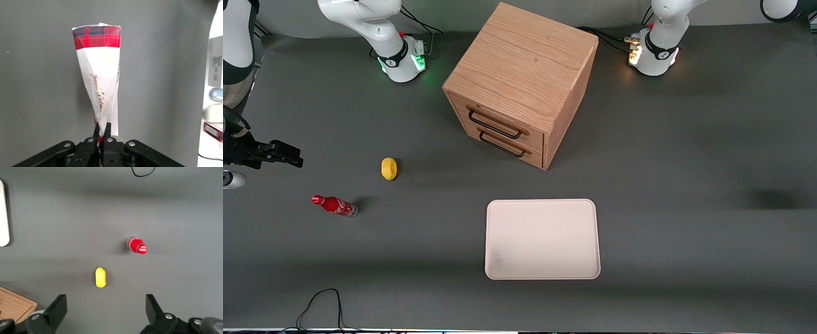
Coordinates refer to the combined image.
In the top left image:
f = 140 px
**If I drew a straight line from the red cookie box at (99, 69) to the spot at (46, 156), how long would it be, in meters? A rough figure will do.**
roughly 0.08 m

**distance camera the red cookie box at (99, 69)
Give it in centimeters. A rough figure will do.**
roughly 12 cm

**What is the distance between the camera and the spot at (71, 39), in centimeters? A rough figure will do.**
roughly 45 cm

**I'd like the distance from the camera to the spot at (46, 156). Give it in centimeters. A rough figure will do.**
roughly 10 cm

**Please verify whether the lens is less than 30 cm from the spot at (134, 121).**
no

